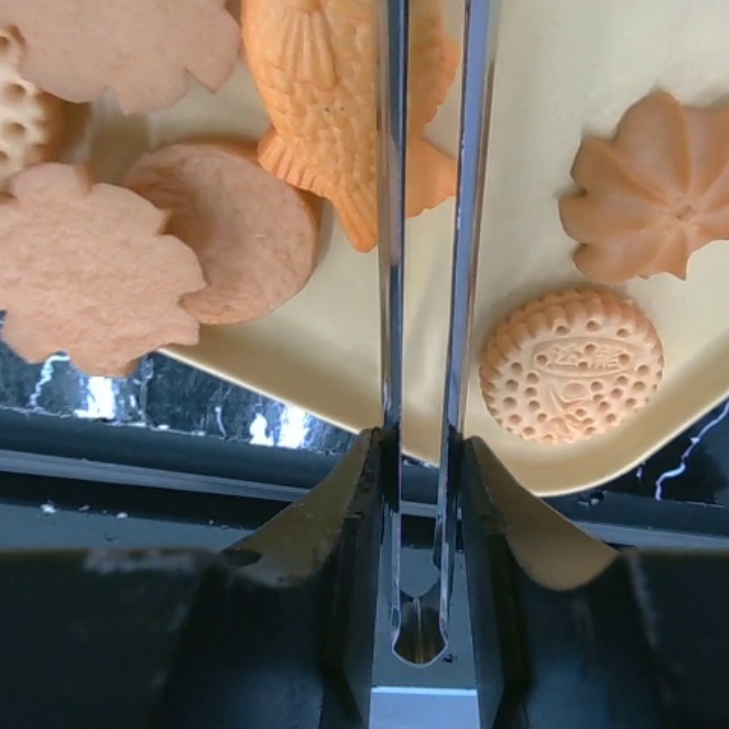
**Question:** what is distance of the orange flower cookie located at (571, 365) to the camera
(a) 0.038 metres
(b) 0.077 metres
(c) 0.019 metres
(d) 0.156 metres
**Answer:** (d) 0.156 metres

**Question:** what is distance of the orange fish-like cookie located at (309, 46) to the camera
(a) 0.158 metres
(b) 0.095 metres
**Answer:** (b) 0.095 metres

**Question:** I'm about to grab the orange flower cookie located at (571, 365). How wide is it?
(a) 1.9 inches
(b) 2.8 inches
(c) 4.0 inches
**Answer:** (a) 1.9 inches

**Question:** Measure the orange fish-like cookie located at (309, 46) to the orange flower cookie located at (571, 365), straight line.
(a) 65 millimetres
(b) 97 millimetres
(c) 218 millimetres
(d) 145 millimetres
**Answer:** (b) 97 millimetres

